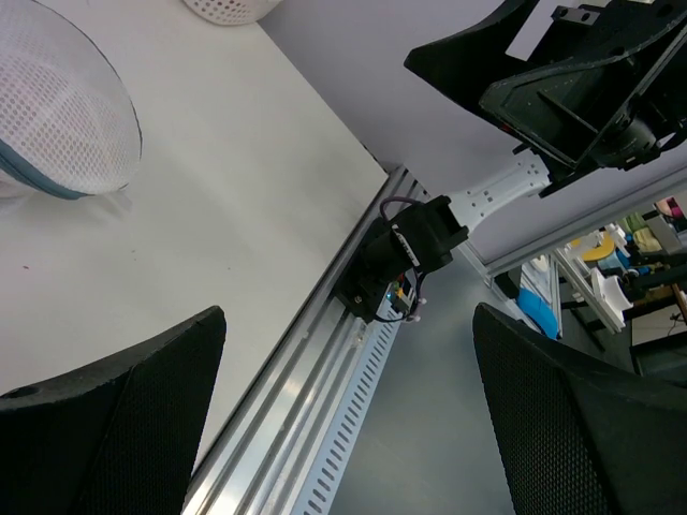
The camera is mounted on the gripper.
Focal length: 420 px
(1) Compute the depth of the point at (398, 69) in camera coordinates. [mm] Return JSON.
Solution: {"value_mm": 748}
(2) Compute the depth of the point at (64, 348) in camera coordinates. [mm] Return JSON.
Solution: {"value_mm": 321}
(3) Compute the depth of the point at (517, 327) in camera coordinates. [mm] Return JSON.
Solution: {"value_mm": 117}
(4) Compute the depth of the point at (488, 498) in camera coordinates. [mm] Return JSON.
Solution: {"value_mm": 593}
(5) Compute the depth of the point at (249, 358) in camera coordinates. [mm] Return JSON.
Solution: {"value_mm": 428}
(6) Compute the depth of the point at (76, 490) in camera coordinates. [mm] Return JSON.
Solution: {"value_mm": 70}
